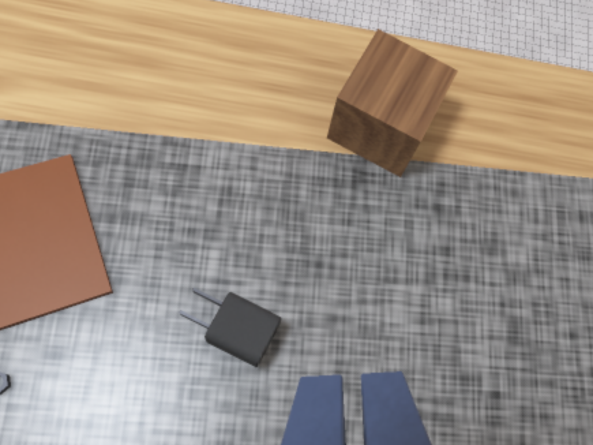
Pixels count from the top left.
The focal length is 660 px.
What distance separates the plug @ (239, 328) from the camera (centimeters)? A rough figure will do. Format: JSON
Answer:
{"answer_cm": 32}
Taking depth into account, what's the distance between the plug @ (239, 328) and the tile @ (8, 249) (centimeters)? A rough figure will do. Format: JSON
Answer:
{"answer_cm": 12}
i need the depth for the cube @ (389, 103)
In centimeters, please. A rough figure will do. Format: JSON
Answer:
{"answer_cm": 34}
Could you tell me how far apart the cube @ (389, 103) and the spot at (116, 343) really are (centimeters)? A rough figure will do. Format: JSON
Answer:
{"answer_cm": 18}
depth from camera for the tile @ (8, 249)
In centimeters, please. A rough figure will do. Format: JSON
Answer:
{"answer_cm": 34}
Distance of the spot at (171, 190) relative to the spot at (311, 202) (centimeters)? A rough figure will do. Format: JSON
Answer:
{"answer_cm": 8}
